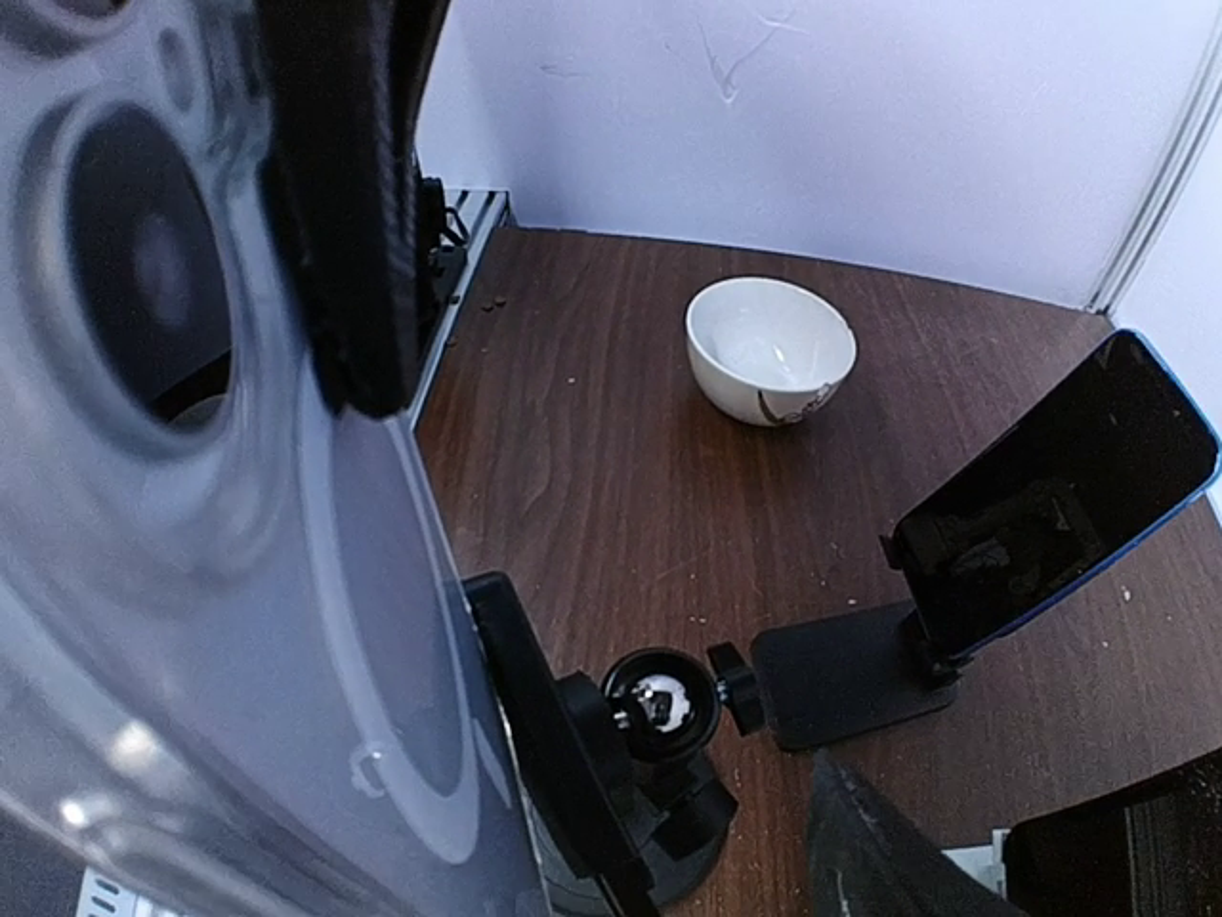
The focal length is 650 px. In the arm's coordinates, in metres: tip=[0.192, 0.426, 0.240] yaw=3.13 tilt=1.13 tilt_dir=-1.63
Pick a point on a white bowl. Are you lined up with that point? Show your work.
White bowl: at (770, 348)
Spot straight below the gripper: (617, 827)
Gap right in the image ≈ 0.127 m
Gap up in the image ≈ 0.345 m
Image right, in the arm's axes = (cos(yaw), sin(yaw)) = (cos(3.13), sin(3.13)) = (-1.000, 0.012)
Image up, in the arm's axes = (-sin(yaw), cos(yaw)) = (-0.012, -1.000)
Move = gap right × image right + gap up × image up = 0.127 × (-1.000, 0.012) + 0.345 × (-0.012, -1.000) = (-0.131, -0.343) m
Goal = tip + move = (0.192, 0.426) + (-0.131, -0.343) = (0.061, 0.083) m
Length of the move = √((-0.131)² + (-0.343)²) = 0.367 m
Lined up (within 0.02 m)? 0.367 ≥ 0.02, so no
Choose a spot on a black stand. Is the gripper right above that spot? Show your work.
Black stand: at (842, 677)
Spot straight below the gripper: (617, 827)
Gap right in the image ≈ 0.139 m
Gap up in the image ≈ 0.104 m
Image right, in the arm's axes = (cos(yaw), sin(yaw)) = (cos(3.13), sin(3.13)) = (-1.000, 0.012)
Image up, in the arm's axes = (-sin(yaw), cos(yaw)) = (-0.012, -1.000)
Move = gap right × image right + gap up × image up = 0.139 × (-1.000, 0.012) + 0.104 × (-0.012, -1.000) = (-0.140, -0.102) m
Goal = tip + move = (0.192, 0.426) + (-0.140, -0.102) = (0.052, 0.324) m
Length of the move = √((-0.140)² + (-0.102)²) = 0.173 m
Lined up (within 0.02 m)? 0.173 ≥ 0.02, so no
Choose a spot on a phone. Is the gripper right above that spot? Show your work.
Phone: at (1114, 449)
Spot straight below the gripper: (617, 827)
Gap right in the image ≈ 0.182 m
Gap up in the image ≈ 0.105 m
Image right, in the arm's axes = (cos(yaw), sin(yaw)) = (cos(3.13), sin(3.13)) = (-1.000, 0.012)
Image up, in the arm's axes = (-sin(yaw), cos(yaw)) = (-0.012, -1.000)
Move = gap right × image right + gap up × image up = 0.182 × (-1.000, 0.012) + 0.105 × (-0.012, -1.000) = (-0.183, -0.103) m
Goal = tip + move = (0.192, 0.426) + (-0.183, -0.103) = (0.009, 0.323) m
Length of the move = √((-0.183)² + (-0.103)²) = 0.210 m
Lined up (within 0.02 m)? 0.210 ≥ 0.02, so no
